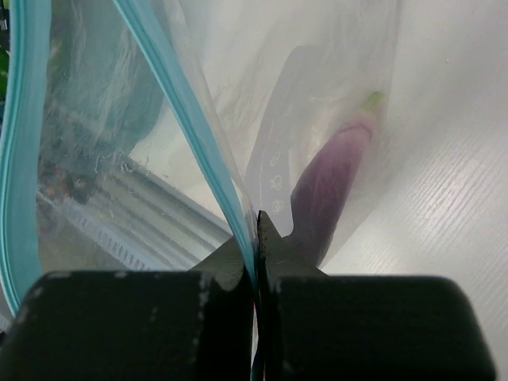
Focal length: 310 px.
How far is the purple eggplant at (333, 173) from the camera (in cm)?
31.0
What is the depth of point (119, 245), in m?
0.462
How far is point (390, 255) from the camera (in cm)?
31.7
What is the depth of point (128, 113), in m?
0.411
